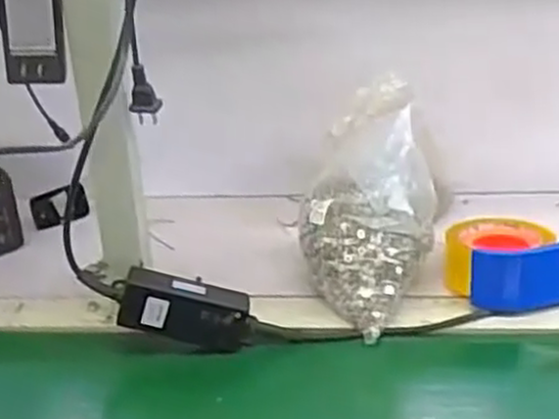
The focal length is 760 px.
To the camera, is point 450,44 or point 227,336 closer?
point 227,336

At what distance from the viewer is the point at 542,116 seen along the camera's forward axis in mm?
1087

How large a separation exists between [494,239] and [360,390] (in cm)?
21.8

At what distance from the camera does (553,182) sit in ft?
3.629

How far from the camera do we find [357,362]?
71.7 centimetres

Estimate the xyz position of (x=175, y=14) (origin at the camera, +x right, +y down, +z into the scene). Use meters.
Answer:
(-0.103, -0.193, 0.752)

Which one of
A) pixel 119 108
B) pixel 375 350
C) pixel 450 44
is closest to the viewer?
pixel 119 108

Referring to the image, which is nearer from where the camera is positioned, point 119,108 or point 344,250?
point 119,108

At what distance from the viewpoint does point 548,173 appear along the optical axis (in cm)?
110.7

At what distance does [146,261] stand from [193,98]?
0.184 metres

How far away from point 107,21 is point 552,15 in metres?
0.670

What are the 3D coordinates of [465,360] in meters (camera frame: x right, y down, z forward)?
(0.181, 0.147, 0.748)

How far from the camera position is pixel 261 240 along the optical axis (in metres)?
0.986

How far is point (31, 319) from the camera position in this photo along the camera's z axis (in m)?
0.778

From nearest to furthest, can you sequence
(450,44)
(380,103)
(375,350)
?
(375,350) → (380,103) → (450,44)

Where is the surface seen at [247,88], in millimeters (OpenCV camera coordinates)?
(-36, -135, 850)

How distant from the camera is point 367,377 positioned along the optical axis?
715mm

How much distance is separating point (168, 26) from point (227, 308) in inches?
11.16

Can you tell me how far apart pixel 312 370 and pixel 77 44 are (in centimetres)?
35.8

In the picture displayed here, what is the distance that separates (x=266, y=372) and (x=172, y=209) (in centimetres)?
35.1

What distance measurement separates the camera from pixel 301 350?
0.710m

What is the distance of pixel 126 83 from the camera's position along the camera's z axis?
658mm

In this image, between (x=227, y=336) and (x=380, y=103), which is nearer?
(x=227, y=336)
